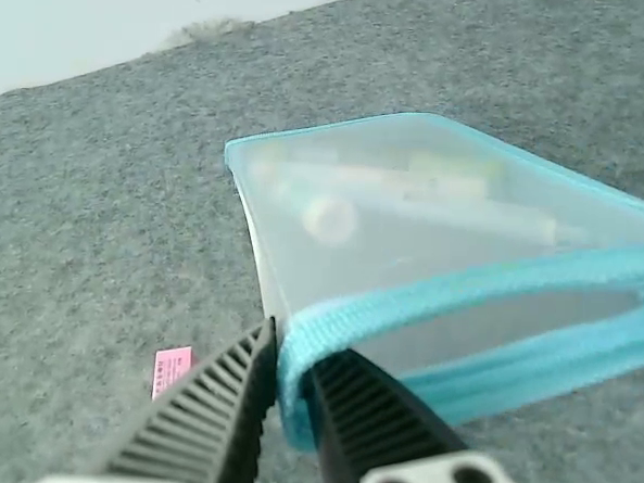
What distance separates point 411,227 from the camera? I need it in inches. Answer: 8.3 in
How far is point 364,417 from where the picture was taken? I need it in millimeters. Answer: 89 mm
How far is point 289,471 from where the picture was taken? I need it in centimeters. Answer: 17.9 cm
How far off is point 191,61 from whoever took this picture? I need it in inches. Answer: 13.3 in
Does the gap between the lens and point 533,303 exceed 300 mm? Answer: No
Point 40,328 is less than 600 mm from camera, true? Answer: Yes
